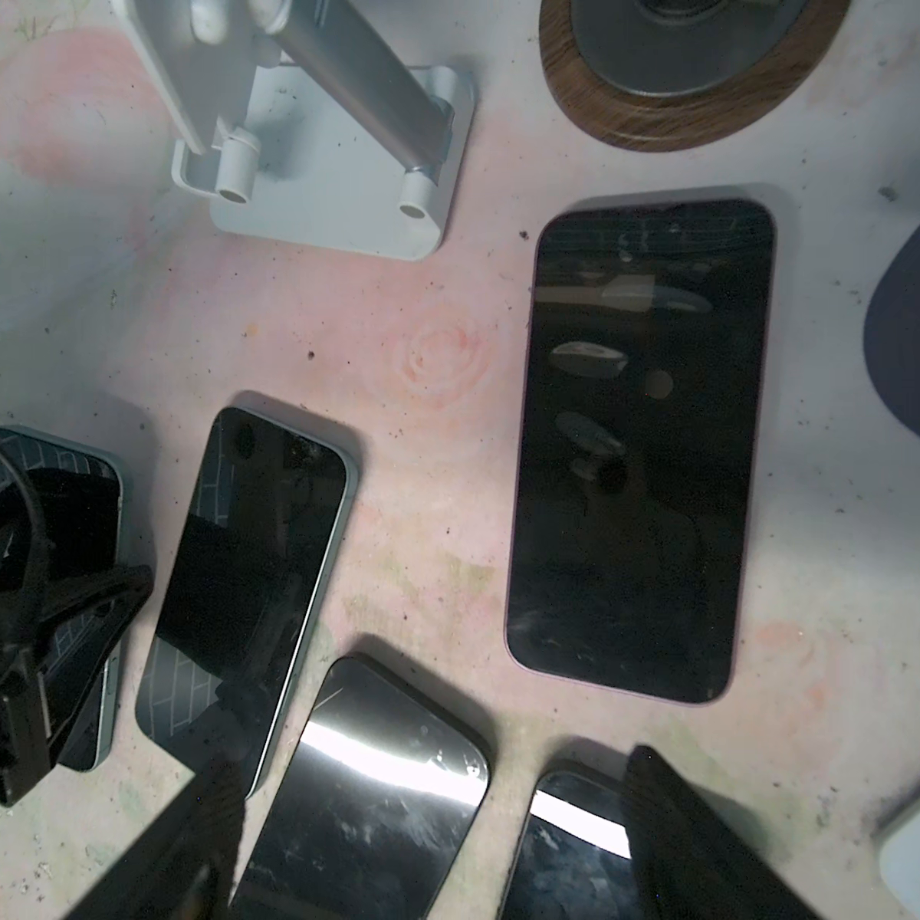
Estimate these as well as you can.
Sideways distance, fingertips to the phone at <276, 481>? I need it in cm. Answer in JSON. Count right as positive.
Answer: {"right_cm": -5.8}
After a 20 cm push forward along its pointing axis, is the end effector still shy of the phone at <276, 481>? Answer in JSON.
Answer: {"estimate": false}
